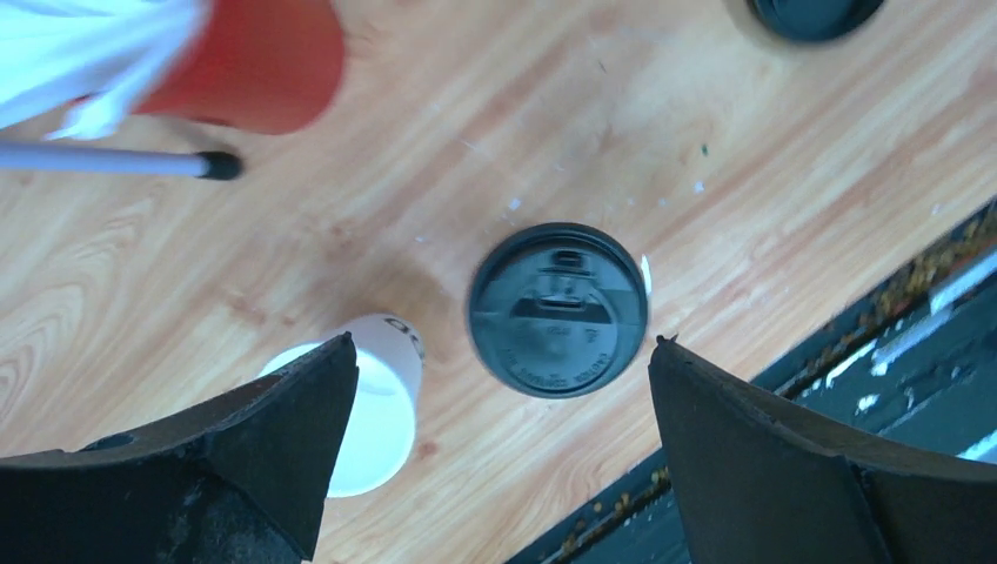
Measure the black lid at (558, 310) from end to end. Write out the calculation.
Real span ≈ 8.5 cm
Endpoints: (468, 310), (647, 310)
Span in pixels = 647 - 468 = 179 px
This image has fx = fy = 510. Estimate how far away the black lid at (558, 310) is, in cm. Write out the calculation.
Distance = focal length * real span / span in pixels = 510 * 8.5 / 179 = 24.2 cm
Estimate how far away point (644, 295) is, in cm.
24.3
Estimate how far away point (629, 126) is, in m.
0.34
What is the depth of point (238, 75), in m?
0.23
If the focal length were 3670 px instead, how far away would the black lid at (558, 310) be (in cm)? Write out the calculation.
Distance = focal length * real span / span in pixels = 3670 * 8.5 / 179 = 174.3 cm
